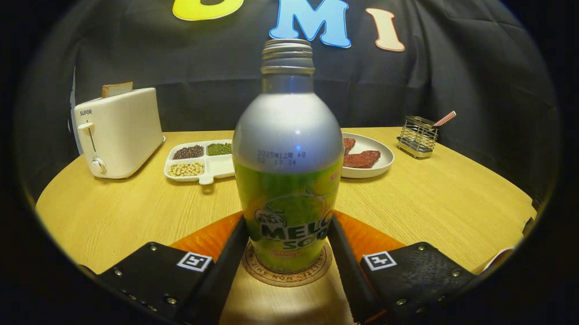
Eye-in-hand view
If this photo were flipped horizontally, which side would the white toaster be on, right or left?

right

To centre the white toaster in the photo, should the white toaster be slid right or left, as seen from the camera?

right

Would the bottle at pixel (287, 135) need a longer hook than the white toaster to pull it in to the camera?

no

